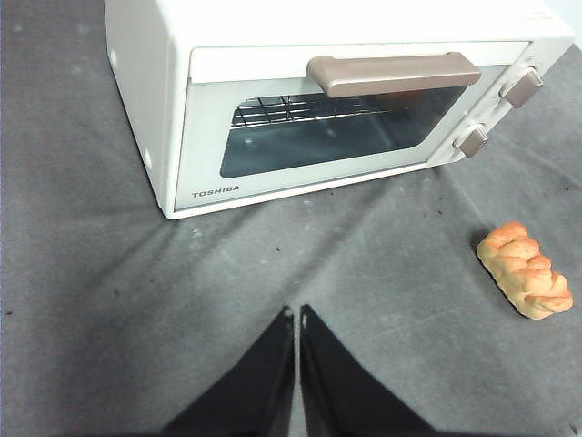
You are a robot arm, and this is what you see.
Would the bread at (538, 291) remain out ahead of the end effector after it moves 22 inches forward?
No
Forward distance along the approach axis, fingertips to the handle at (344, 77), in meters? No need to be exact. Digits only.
0.15
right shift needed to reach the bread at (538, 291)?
Yes
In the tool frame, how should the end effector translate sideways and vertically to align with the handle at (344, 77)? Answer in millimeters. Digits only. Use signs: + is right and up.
[28, 64]
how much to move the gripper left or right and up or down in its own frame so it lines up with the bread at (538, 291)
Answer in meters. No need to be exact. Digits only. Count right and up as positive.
[0.24, -0.14]
